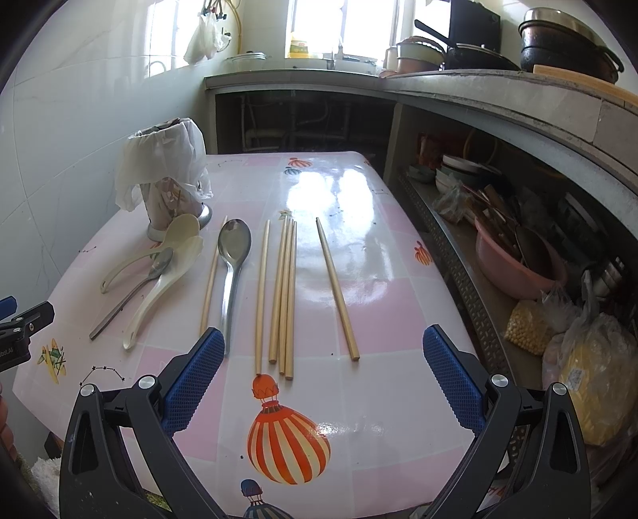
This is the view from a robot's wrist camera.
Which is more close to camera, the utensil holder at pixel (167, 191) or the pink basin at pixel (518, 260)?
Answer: utensil holder
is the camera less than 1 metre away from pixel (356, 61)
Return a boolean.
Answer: False
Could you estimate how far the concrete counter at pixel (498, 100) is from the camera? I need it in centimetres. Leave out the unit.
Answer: 24.1
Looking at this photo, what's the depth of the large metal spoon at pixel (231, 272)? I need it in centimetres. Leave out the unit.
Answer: 27.2
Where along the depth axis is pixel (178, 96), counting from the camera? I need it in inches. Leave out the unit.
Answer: 29.7
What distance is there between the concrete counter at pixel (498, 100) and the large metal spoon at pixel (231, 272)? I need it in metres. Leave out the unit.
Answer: 0.456
